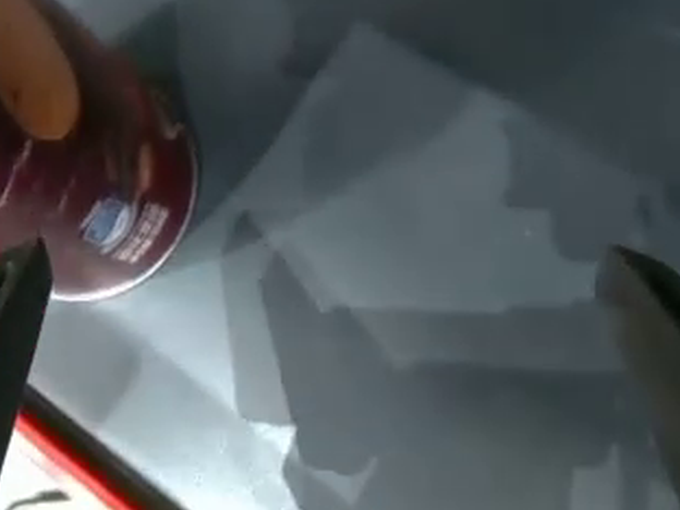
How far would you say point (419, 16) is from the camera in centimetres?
21.8

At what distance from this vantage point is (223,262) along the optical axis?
210 mm

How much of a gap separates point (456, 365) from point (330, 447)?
0.137 ft

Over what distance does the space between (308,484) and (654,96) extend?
5.68 inches

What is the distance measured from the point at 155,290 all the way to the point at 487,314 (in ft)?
0.317

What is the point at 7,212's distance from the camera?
135 mm

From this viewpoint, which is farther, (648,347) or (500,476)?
(500,476)

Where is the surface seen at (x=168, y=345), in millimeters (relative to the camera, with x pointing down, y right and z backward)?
(27, -51, -207)

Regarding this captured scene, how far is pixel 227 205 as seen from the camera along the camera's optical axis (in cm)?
21.3

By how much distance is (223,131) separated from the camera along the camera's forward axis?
218 mm

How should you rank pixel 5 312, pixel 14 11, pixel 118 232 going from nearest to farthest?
pixel 5 312
pixel 14 11
pixel 118 232

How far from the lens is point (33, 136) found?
5.24 inches

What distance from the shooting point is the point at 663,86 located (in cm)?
20.7

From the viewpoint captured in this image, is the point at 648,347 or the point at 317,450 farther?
the point at 317,450

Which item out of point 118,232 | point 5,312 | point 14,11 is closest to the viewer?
point 5,312

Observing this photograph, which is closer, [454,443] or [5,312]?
[5,312]

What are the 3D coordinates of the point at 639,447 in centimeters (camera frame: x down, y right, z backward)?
(5.0, 7.7, -19.0)

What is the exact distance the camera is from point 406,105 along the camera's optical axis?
21.4 cm

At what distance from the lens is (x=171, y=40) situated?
0.225m

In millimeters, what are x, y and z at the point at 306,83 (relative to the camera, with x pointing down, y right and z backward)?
(-52, -11, -218)

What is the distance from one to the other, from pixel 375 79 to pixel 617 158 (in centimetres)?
7.2

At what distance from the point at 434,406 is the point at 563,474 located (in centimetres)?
3.7

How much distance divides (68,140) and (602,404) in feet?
0.488
